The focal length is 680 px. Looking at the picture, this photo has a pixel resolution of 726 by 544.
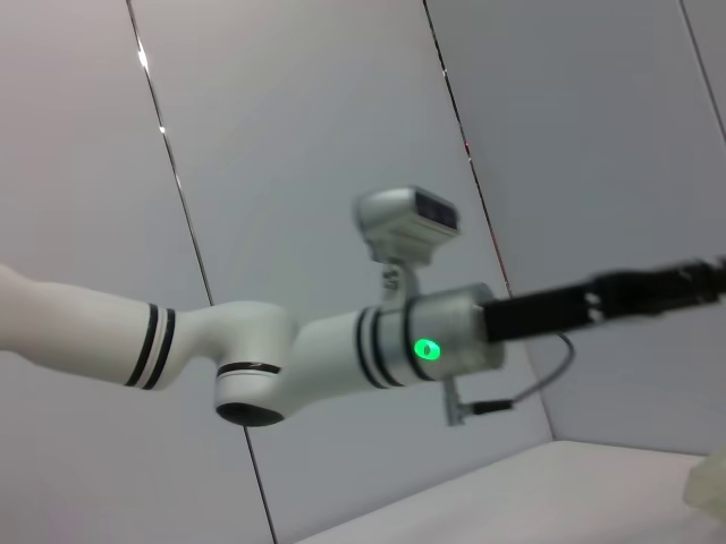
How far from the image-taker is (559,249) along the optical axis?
85.0 cm

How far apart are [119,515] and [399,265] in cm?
49.7

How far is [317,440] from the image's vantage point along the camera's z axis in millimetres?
864

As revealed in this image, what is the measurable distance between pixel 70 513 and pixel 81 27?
0.57 metres

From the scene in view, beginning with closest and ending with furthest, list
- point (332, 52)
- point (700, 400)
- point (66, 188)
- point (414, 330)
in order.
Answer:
1. point (414, 330)
2. point (700, 400)
3. point (66, 188)
4. point (332, 52)

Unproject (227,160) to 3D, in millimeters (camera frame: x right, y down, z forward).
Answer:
(-182, -145, 878)

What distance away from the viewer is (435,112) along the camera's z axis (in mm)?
978

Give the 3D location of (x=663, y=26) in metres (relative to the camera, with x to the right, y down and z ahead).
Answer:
(0.269, -0.227, 0.636)

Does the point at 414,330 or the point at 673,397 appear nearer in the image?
the point at 414,330

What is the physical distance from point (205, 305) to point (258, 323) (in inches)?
13.58

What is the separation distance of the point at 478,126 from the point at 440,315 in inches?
21.61

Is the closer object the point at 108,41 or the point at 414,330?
the point at 414,330

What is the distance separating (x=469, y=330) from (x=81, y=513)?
54.6 cm

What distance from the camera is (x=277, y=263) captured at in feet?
2.88

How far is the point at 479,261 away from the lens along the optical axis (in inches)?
38.08

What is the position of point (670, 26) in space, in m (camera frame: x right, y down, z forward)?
(0.272, -0.224, 0.629)

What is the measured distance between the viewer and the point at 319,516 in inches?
33.52

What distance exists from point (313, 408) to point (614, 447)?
1.229 ft

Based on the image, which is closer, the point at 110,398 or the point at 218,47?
the point at 110,398

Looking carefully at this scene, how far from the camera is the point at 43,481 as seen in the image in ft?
2.48

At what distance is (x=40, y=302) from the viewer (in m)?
0.48

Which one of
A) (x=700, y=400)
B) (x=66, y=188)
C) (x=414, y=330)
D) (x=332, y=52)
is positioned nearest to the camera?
(x=414, y=330)

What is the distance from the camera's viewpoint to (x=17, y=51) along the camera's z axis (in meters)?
0.82
